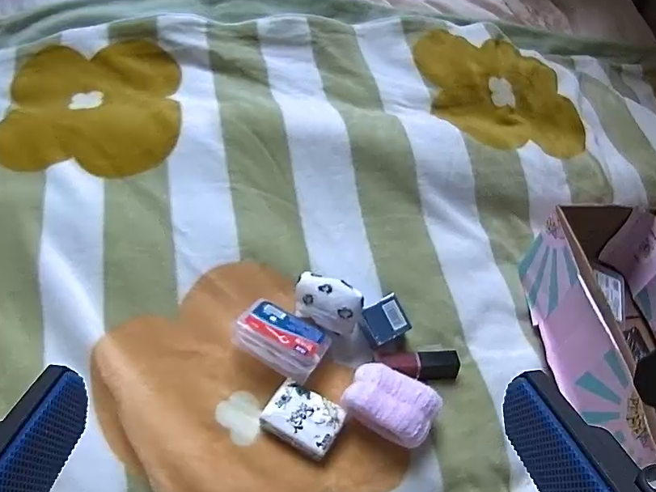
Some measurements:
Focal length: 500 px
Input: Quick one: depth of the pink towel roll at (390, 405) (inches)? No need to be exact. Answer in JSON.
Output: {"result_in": 15}
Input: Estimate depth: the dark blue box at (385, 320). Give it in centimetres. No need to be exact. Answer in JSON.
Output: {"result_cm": 45}
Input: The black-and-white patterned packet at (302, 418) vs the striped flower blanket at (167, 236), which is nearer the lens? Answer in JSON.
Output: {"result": "black-and-white patterned packet"}
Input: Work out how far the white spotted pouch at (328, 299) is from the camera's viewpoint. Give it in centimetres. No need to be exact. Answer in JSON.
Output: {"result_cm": 45}
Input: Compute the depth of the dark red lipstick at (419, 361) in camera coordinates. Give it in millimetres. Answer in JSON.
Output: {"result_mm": 444}
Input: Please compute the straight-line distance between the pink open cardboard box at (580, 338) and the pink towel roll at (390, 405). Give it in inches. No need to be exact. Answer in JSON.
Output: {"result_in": 8}
